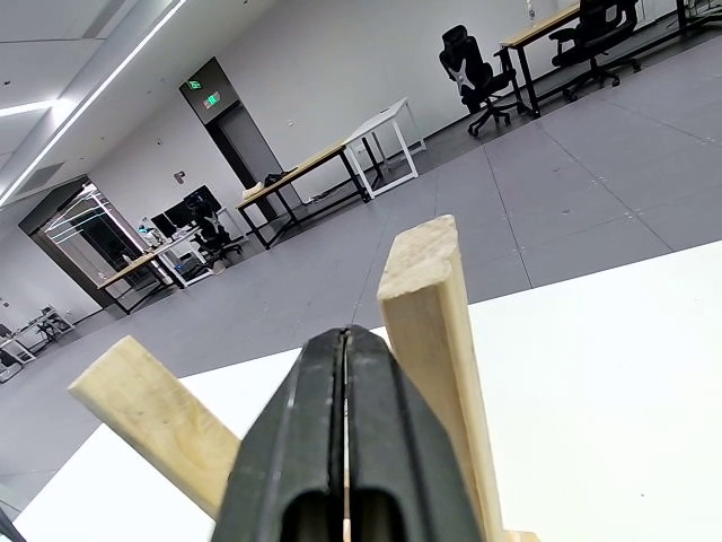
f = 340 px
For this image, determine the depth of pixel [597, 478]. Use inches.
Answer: 9.2 inches
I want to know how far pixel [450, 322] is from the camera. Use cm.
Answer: 8.6 centimeters
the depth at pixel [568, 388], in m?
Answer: 0.290 meters
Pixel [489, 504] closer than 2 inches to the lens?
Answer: No
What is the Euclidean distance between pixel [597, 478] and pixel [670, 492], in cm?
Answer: 3.9 centimeters
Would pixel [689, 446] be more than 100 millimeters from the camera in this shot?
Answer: Yes
